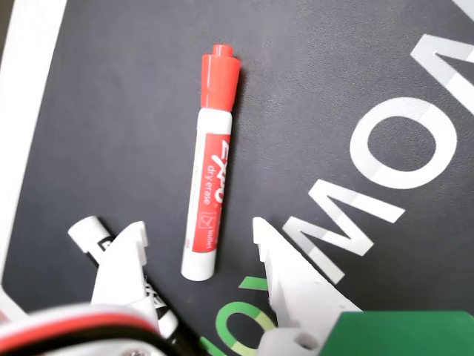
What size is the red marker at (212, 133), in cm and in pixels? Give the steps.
Physical size ≈ 15.7 cm
Edge pixels: (198, 280), (222, 45)
Size in the image = sqrt((222 - 198)^2 + (280 - 45)^2) = 236 px
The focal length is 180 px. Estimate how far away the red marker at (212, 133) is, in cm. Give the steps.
Depth = focal length * physical size / size in the image = 180 * 15.7 / 236 = 12.0 cm
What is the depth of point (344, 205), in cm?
10.7
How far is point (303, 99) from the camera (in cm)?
10.9
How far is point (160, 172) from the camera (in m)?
0.149
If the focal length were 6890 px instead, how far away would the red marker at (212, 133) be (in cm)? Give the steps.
Depth = focal length * physical size / size in the image = 6890 * 15.7 / 236 = 458.4 cm
